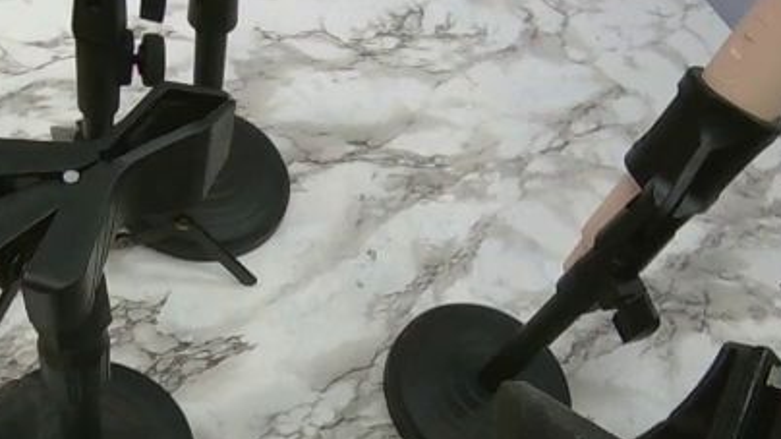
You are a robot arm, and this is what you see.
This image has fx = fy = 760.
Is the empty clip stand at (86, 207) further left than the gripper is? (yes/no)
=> Yes.
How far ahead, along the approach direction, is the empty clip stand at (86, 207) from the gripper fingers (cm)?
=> Around 5.7 cm.
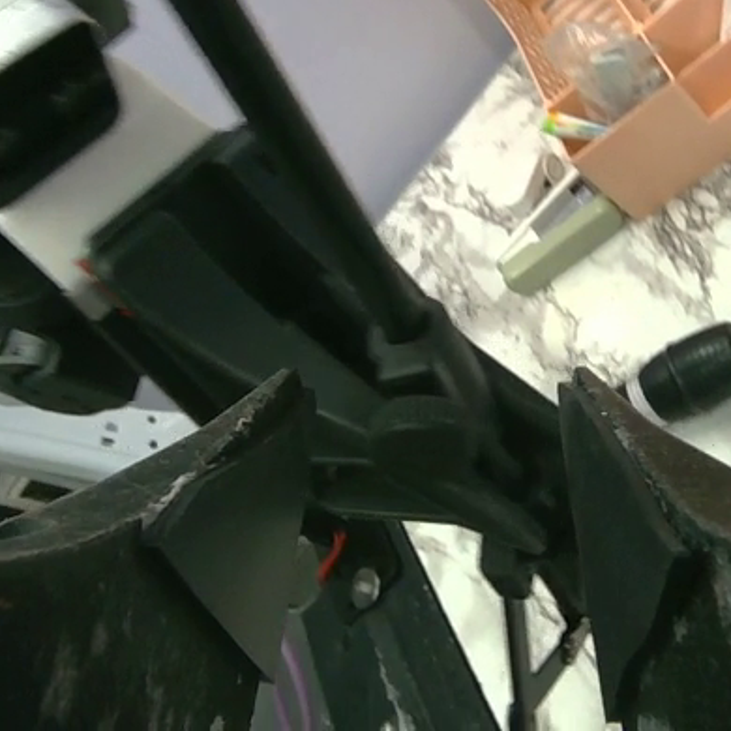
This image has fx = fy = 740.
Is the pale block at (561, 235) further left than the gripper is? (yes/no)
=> No.
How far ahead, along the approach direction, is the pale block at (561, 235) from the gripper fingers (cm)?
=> Around 30.6 cm.
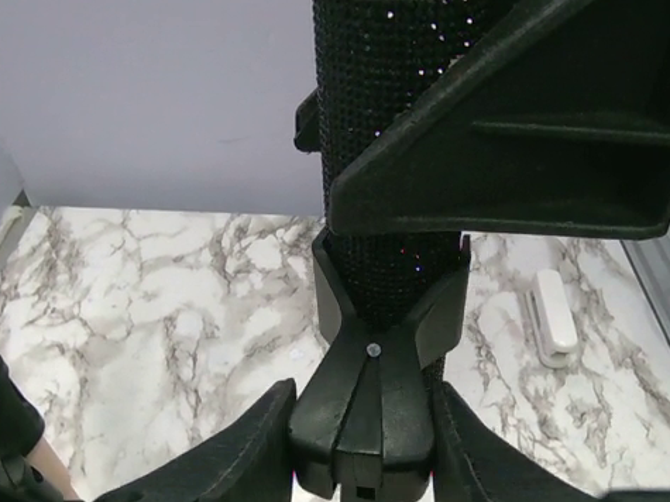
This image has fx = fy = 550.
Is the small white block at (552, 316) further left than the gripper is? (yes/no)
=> No.
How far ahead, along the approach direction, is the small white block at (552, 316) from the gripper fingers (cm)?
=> Around 27.6 cm.
